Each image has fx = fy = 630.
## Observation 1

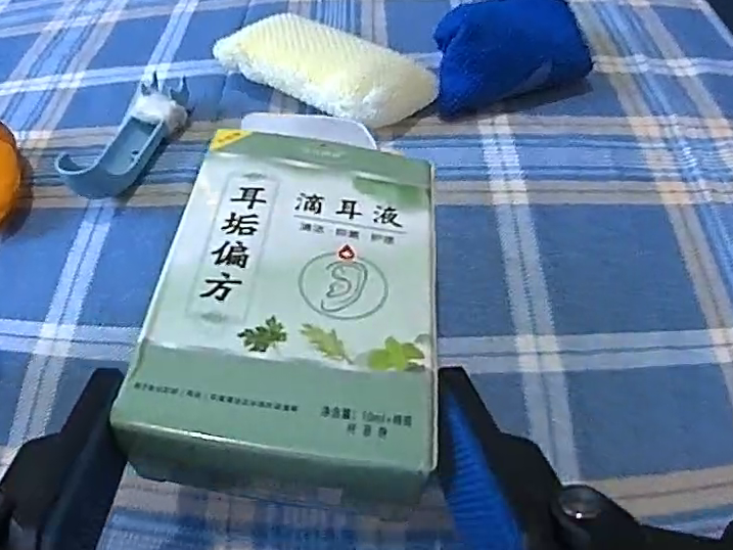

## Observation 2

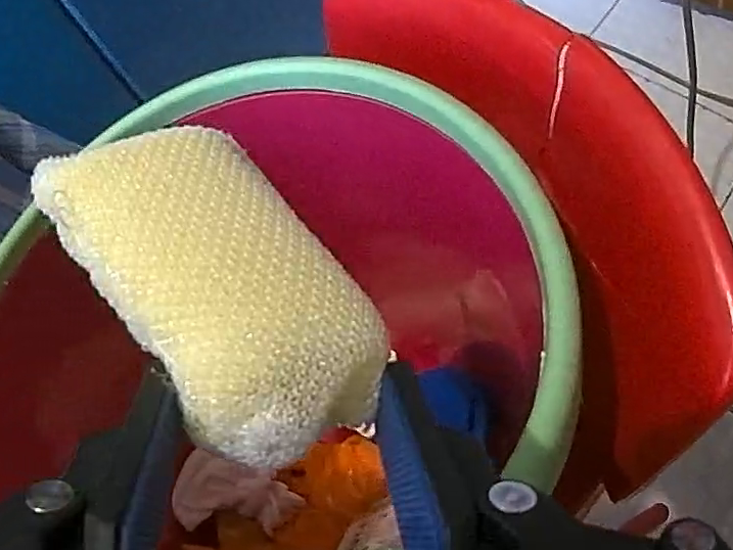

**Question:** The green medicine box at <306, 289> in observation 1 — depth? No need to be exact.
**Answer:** 12 cm

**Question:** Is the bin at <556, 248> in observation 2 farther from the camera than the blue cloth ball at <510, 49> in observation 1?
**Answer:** no

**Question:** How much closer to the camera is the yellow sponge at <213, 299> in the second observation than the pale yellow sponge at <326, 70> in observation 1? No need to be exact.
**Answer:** 13 cm

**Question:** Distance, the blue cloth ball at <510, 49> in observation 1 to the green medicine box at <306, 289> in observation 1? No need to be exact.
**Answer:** 16 cm

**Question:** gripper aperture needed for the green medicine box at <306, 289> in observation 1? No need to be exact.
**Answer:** 5 cm

